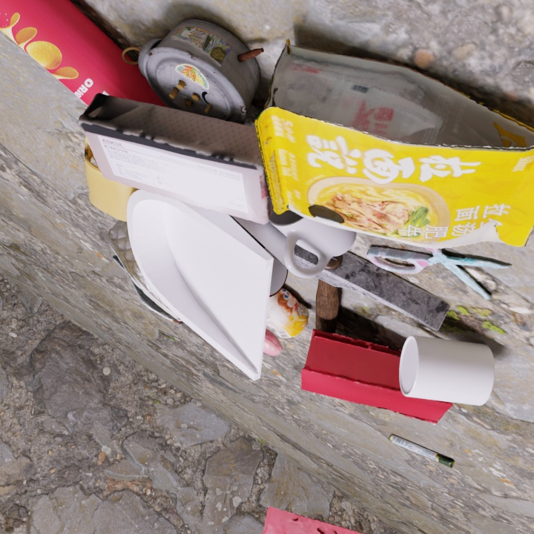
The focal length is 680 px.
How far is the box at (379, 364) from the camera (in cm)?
108.2
